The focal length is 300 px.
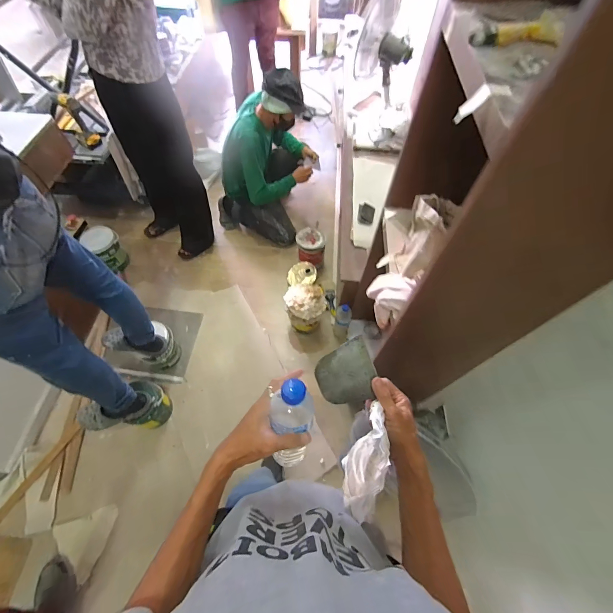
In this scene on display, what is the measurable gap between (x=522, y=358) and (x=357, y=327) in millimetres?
812

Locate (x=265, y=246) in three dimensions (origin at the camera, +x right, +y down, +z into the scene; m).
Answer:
(-0.255, -0.371, 1.880)

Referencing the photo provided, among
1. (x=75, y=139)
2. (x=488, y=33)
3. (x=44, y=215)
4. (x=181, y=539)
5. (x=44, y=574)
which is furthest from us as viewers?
(x=75, y=139)

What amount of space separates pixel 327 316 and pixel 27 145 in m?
1.50

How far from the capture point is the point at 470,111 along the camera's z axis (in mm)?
423

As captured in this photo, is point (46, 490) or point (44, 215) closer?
point (44, 215)

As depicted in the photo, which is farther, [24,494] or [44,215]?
[24,494]

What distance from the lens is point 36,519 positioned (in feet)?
3.88

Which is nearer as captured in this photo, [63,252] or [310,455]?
[63,252]

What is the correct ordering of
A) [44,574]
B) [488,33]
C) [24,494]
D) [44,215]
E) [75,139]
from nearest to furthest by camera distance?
[488,33]
[44,215]
[44,574]
[24,494]
[75,139]

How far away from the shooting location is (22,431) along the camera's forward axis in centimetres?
124.9

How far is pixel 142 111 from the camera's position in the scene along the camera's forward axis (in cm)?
145.1

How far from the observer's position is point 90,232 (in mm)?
1589

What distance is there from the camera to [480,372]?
91.8 centimetres

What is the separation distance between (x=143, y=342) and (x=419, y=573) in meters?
1.17

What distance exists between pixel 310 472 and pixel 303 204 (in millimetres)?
1583

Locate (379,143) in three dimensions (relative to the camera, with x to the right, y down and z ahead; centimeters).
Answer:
(41.7, -92.9, 173.5)

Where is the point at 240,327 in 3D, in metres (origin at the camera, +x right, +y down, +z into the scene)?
(-0.346, 0.107, 1.592)

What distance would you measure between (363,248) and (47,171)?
1.42 m

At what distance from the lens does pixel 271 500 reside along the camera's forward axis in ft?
1.53

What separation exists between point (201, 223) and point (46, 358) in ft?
3.90

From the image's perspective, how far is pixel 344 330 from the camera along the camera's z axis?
1574 millimetres

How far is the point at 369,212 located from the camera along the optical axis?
1.48 meters
